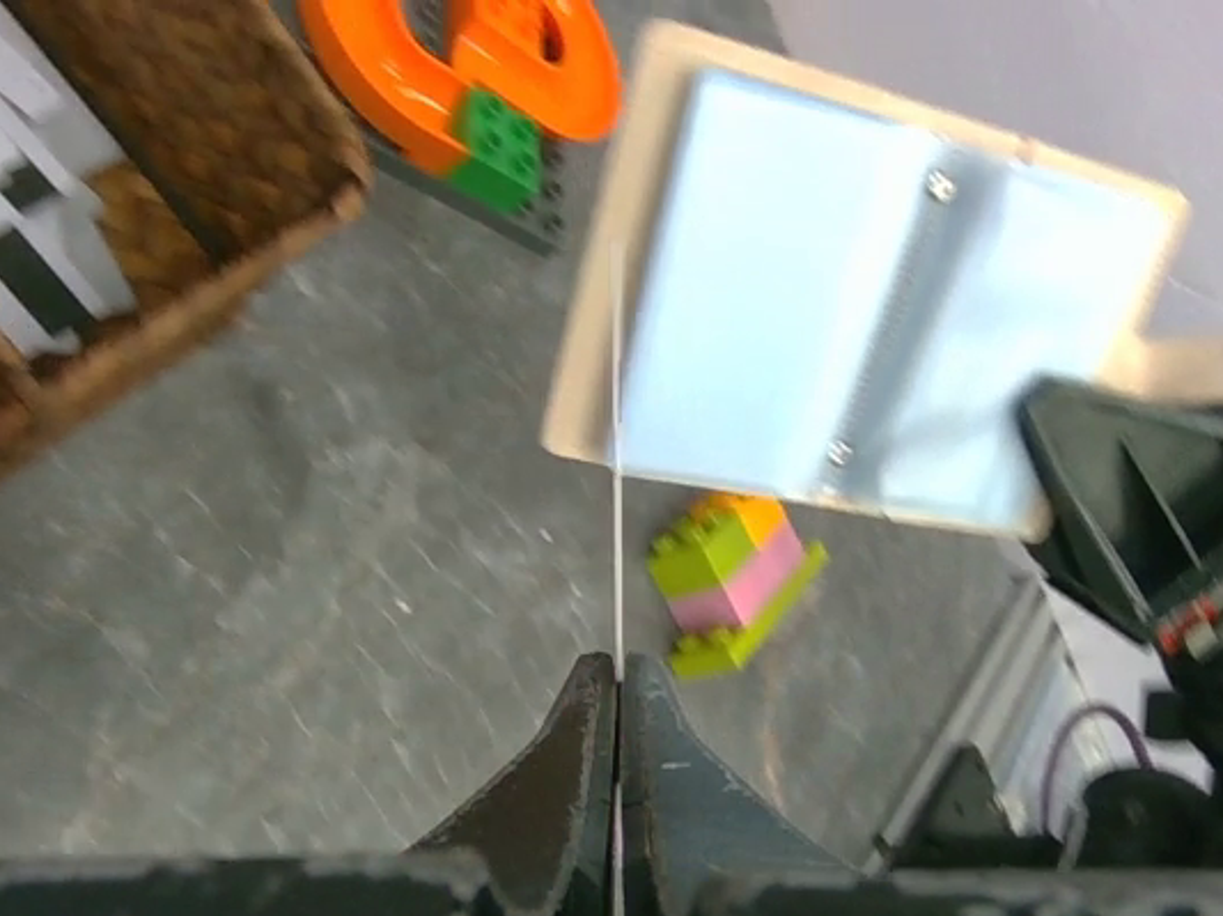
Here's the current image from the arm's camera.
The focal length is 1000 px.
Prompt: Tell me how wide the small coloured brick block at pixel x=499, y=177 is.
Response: Around 3.3 centimetres, I'd say.

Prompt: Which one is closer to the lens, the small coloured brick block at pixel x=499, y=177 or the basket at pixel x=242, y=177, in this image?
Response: The basket.

